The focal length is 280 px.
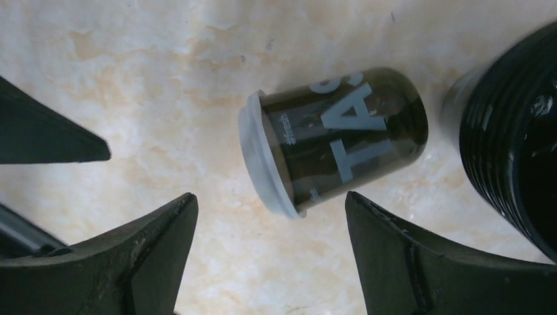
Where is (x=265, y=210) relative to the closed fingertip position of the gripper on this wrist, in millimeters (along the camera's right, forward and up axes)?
(-9, 114, -26)

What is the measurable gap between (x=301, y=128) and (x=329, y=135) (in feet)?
0.051

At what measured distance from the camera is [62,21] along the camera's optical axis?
274 mm

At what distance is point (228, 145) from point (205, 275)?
0.147 meters

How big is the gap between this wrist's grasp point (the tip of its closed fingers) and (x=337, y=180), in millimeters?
40

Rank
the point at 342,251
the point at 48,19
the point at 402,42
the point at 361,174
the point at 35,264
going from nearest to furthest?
1. the point at 35,264
2. the point at 361,174
3. the point at 402,42
4. the point at 342,251
5. the point at 48,19

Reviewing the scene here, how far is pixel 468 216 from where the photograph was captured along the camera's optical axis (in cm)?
21.5

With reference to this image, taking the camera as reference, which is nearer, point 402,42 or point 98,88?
point 402,42

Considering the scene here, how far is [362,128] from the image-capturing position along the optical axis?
0.499 feet

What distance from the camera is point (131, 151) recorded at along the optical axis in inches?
11.36

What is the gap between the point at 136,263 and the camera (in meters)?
0.084

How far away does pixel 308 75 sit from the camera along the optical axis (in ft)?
0.732

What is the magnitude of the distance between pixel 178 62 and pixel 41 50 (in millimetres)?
163

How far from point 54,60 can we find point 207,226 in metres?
0.231

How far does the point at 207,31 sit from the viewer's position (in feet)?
0.776

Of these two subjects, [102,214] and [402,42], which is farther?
[102,214]

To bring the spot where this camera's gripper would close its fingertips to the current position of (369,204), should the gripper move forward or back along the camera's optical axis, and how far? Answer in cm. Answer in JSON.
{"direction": "back", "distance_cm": 2.7}

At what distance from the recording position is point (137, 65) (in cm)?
26.3

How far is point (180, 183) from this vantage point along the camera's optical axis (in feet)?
0.923

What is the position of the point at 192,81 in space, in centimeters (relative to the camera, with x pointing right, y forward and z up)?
(-7.6, 25.1, 6.9)

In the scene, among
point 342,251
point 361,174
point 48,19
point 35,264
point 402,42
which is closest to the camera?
point 35,264

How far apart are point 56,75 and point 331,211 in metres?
0.310

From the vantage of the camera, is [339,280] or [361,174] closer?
[361,174]

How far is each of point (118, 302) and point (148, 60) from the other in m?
0.237

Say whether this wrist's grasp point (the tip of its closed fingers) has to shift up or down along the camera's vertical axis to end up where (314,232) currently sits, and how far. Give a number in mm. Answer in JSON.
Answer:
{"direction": "down", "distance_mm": 45}

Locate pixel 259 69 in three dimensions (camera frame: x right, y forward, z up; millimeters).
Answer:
(-16, 232, 74)

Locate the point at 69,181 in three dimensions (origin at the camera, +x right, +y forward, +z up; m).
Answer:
(-0.242, 0.324, -0.025)
